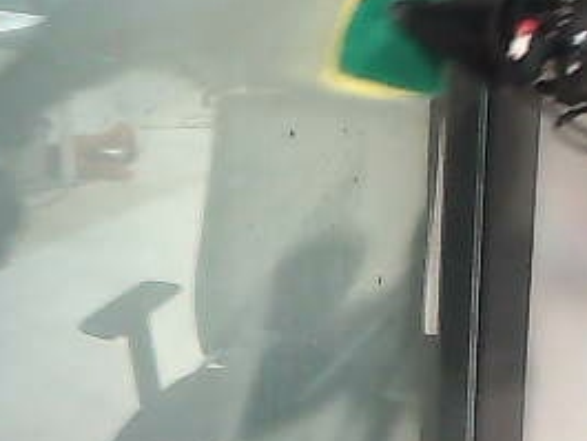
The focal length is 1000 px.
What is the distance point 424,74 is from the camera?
0.595m

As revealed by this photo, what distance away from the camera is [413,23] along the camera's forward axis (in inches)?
22.32

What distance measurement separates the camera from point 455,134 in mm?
782

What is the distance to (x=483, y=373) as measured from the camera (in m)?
0.837

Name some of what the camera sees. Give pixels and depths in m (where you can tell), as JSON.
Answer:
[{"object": "glass", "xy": [1, 125]}, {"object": "dark vertical frame bar", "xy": [486, 236], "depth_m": 0.797}, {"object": "sponge", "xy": [395, 1], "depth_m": 0.577}]

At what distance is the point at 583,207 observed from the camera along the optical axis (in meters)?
0.829

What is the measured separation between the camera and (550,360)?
84.4cm

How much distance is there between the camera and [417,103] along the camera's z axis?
0.782 metres
